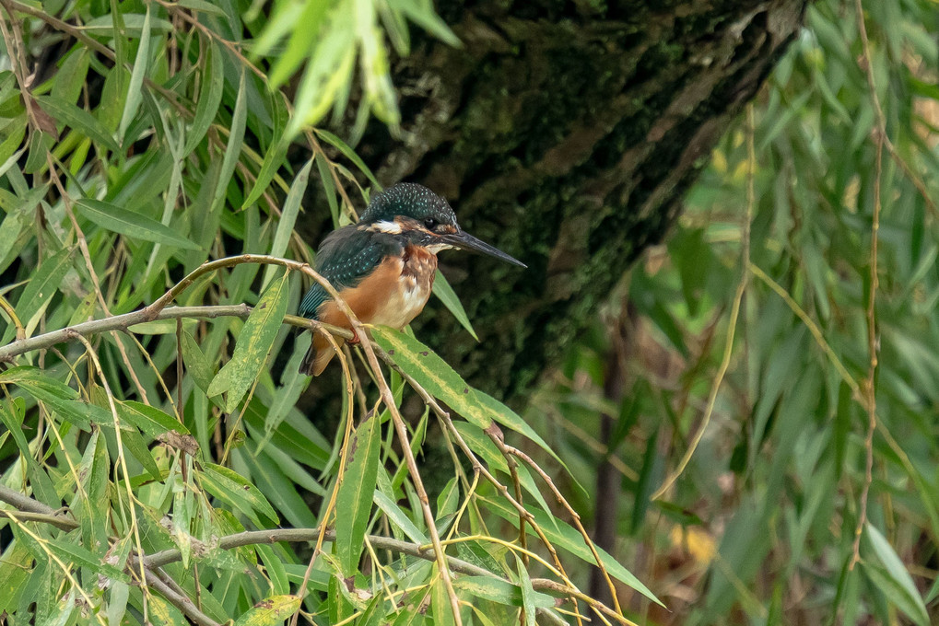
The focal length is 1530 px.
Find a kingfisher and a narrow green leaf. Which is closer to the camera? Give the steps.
Kingfisher: pixel (385, 263), depth ≈ 74.5 cm
Narrow green leaf: pixel (573, 543), depth ≈ 62.0 cm
Comparison: 62.0 < 74.5
Closer to the camera: narrow green leaf
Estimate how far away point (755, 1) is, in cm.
73.9
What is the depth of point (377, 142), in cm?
79.3
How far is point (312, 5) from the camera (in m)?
0.43
